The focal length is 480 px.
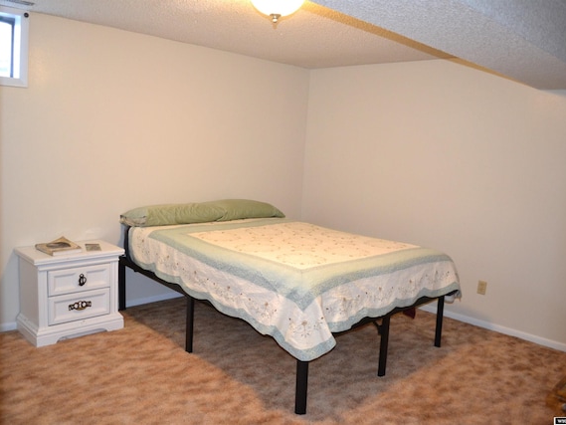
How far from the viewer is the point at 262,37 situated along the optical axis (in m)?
3.65

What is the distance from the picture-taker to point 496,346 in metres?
3.55

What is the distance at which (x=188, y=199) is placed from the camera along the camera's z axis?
14.0ft

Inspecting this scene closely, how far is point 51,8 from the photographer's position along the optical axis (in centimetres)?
307

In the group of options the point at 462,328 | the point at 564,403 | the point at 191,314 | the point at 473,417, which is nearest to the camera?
the point at 564,403

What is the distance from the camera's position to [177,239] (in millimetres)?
3342

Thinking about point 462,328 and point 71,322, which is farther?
point 462,328

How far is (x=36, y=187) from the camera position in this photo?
11.1 ft

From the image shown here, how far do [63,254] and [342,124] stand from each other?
9.34 feet

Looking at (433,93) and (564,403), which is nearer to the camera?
(564,403)

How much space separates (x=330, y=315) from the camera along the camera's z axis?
2.54 meters

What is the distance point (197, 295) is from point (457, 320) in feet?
7.42

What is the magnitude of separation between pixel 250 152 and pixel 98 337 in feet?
7.27

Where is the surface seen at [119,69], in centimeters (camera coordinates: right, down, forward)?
(-125, -110, 369)

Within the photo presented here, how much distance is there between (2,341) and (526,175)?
152 inches

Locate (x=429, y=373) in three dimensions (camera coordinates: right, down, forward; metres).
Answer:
(0.91, 1.00, 3.04)

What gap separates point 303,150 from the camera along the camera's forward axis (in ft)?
16.9

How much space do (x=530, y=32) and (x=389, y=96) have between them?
7.25ft

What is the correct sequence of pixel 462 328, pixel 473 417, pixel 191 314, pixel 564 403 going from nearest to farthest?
pixel 564 403
pixel 473 417
pixel 191 314
pixel 462 328

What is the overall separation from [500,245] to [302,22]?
2.27 m

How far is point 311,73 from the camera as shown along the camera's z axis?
5053 millimetres

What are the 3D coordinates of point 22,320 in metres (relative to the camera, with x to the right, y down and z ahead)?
(-1.79, 0.74, 3.27)
